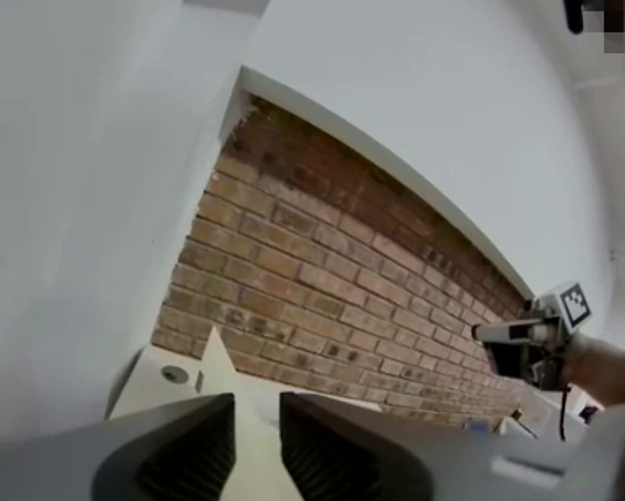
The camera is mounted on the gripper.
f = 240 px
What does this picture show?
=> It shows a tilted indoor view of white walls around a recessed section of brick, with black gripper fingers at the bottom and a person's arm with a handheld device on the right.
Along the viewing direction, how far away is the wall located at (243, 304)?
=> 23.2in
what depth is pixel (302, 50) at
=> 17.5in
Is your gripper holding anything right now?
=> No, the gripper's fingers are open and nothing is visibly held between them.
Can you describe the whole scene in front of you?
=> You are looking at a tilted room with smooth white walls and a recessed area of reddish-brown brick in the middle. Two dark ridged fingers sit at the bottom edge, near a white surface with a round grey fitting on it. On the right, an arm reaches in beside a device that carries a black-and-white square marker.
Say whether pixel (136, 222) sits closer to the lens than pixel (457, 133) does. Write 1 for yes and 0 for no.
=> 1
